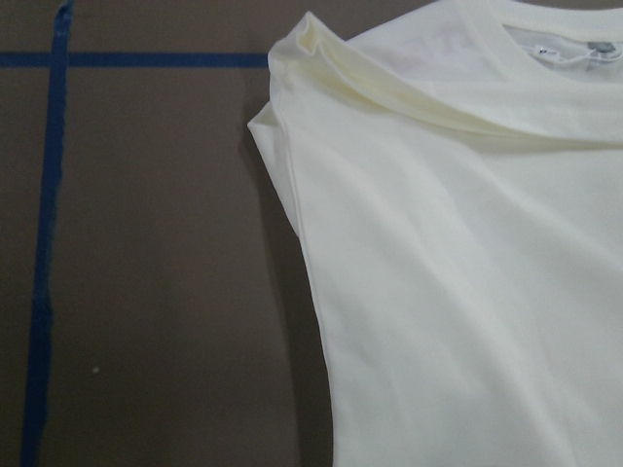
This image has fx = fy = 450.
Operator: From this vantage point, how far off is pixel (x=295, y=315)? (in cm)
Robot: Roughly 23.8 centimeters from the viewpoint.
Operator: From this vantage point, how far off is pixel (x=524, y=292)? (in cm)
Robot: Roughly 25.5 centimeters from the viewpoint.
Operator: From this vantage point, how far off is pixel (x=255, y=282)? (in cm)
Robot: Roughly 23.9 centimeters from the viewpoint.
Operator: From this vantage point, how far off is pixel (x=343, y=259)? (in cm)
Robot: Roughly 24.3 centimeters from the viewpoint.
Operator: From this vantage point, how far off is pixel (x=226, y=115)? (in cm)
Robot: Roughly 25.9 centimeters from the viewpoint.
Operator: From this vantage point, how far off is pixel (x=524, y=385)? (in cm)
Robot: Roughly 23.6 centimeters from the viewpoint.
